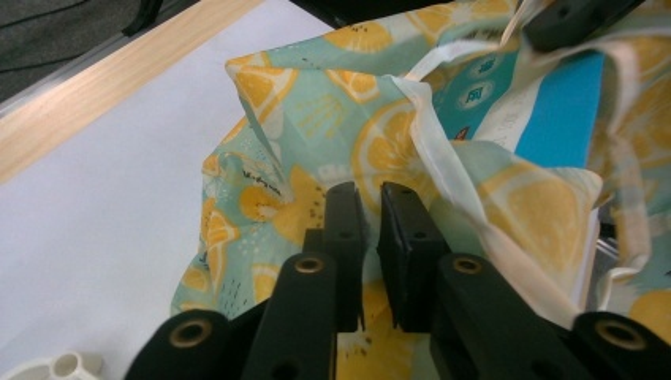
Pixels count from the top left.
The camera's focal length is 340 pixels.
Out of the spot at (x=198, y=165) and the spot at (x=105, y=241), which is closer in? Format: JSON
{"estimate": "spot at (x=105, y=241)"}
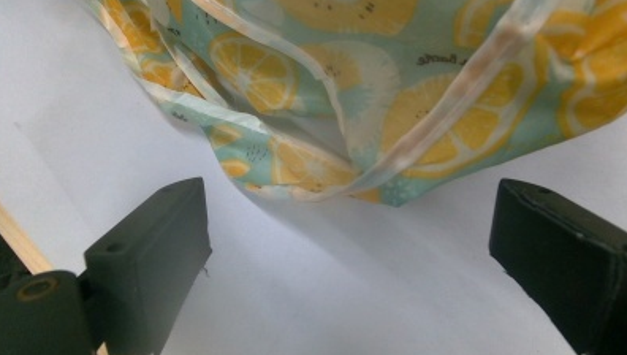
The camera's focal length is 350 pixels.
Out of the spot at (x=322, y=19) and the spot at (x=111, y=184), which is closer in? Format: JSON
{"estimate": "spot at (x=322, y=19)"}
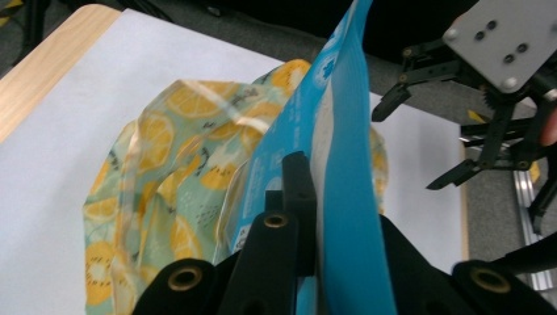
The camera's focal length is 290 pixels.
Out of the spot at (x=126, y=116) and the spot at (x=80, y=206), which is closer in? Format: JSON
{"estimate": "spot at (x=80, y=206)"}
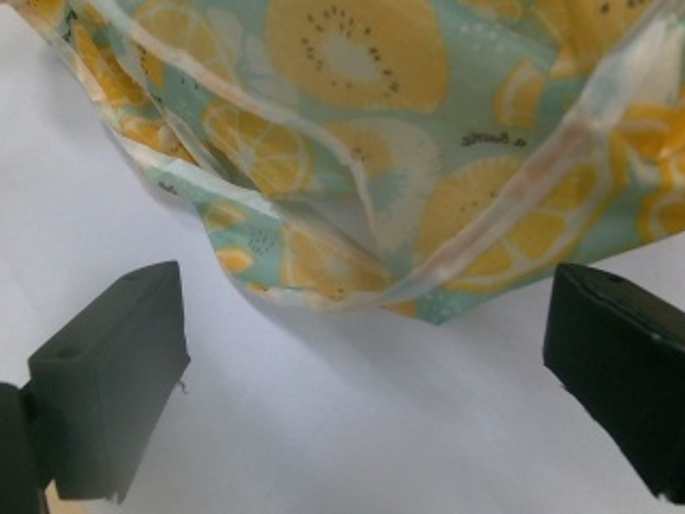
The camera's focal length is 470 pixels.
Out of the spot at (x=431, y=121) and the spot at (x=31, y=118), which is closer in? Format: JSON
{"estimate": "spot at (x=431, y=121)"}
